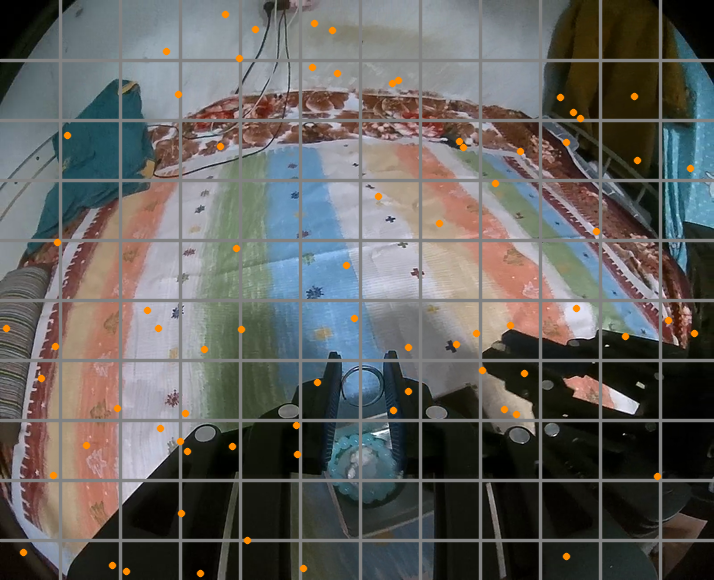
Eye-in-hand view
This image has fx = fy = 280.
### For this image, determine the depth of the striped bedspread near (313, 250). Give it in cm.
39.5 cm

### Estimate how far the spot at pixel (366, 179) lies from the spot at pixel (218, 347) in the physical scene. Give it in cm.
42.6 cm

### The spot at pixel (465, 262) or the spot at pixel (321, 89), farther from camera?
The spot at pixel (321, 89)

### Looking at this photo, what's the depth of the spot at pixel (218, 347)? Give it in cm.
28.4 cm

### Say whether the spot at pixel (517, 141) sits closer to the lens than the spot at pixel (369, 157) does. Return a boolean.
False

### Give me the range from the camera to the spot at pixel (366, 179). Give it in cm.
53.2 cm

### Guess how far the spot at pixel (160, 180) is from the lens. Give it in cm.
50.7 cm

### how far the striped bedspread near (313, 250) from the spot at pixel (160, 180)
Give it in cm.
50.0 cm

